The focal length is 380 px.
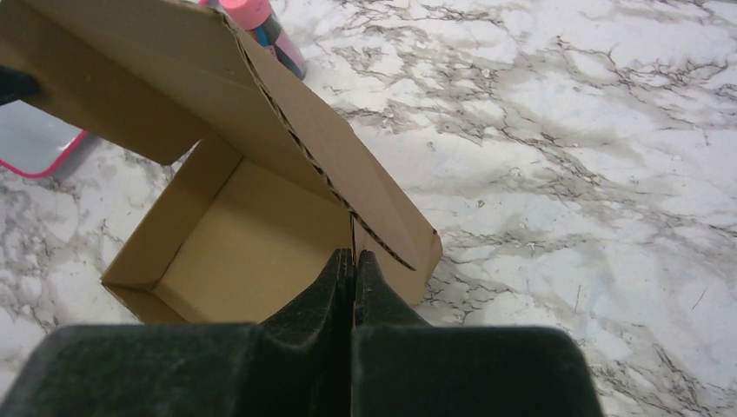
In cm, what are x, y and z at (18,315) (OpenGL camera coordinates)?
(-41.3, -12.3, -43.8)

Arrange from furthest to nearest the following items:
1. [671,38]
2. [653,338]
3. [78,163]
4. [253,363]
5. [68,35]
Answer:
1. [78,163]
2. [671,38]
3. [653,338]
4. [68,35]
5. [253,363]

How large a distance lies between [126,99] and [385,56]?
27.5 centimetres

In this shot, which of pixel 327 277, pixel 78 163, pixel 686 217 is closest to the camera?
pixel 327 277

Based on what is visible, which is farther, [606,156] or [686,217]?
[606,156]

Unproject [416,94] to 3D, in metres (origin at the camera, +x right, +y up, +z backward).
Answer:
(0.050, 0.128, -0.413)

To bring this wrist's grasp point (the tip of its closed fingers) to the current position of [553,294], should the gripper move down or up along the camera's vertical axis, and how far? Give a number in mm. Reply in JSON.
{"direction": "down", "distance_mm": 49}

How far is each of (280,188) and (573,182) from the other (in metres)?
0.279

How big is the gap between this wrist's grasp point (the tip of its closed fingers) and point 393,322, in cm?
7.2

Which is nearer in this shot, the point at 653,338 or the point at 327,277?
the point at 327,277

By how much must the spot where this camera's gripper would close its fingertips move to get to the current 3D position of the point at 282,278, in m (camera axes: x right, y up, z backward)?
(-0.078, -0.045, -0.209)

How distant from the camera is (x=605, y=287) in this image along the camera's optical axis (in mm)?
300

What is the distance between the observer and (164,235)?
0.375 metres

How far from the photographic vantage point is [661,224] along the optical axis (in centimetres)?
30.6

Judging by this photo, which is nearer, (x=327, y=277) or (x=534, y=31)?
(x=327, y=277)

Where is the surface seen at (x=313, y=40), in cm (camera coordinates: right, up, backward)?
(-7.4, 21.9, -48.3)

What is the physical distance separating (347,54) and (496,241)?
28.8 centimetres

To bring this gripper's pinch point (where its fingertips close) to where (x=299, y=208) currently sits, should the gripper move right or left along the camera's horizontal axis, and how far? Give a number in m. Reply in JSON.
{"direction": "left", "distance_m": 0.066}

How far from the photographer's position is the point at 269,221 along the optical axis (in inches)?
14.93

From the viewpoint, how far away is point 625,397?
0.270 metres

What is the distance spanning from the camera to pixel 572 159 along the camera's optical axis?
0.344 metres

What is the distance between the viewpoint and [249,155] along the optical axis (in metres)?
0.383

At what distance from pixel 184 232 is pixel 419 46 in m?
0.332

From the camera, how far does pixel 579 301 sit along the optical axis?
0.300 metres

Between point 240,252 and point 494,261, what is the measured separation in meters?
0.244

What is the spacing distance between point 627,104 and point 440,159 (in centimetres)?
18.1

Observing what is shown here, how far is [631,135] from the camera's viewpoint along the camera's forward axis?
33.9 centimetres
